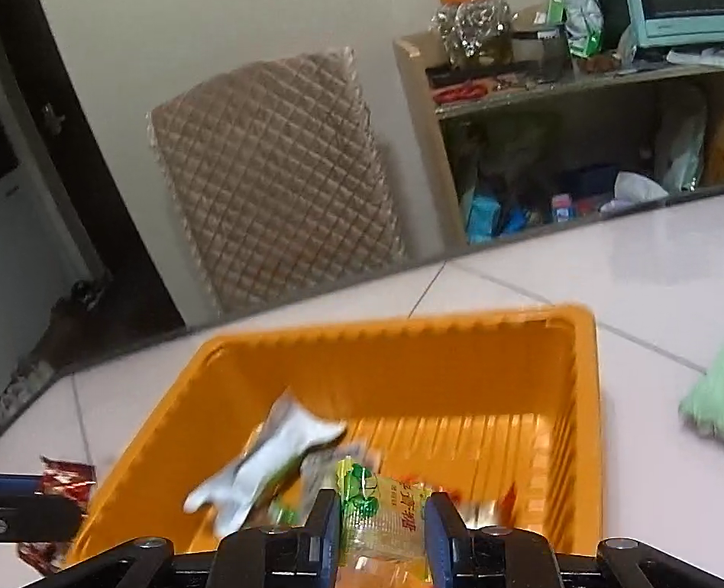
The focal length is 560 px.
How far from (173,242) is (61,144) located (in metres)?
1.976

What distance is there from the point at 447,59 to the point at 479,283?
76.4 centimetres

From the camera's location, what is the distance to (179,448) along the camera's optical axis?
0.357 m

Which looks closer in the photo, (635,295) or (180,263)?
(635,295)

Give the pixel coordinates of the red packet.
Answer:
[68, 479]

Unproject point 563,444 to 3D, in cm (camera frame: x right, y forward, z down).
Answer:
(10.7, 28.3, 7.8)

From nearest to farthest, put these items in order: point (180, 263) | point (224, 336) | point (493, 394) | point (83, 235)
point (493, 394) < point (224, 336) < point (180, 263) < point (83, 235)

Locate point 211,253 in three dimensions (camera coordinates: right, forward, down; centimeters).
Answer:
(-31.9, 118.3, -9.1)

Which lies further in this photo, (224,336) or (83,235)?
(83,235)

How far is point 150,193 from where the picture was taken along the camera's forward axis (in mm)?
1377

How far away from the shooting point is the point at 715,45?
0.899 metres

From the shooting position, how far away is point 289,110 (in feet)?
3.515

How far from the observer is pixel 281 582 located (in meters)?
0.085

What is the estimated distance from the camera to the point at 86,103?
4.108ft

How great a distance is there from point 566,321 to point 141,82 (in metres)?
1.244

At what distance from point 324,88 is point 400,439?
2.780ft

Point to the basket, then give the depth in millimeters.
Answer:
(385, 345), 364 millimeters

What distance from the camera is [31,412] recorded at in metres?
0.566

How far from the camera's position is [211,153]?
3.623ft
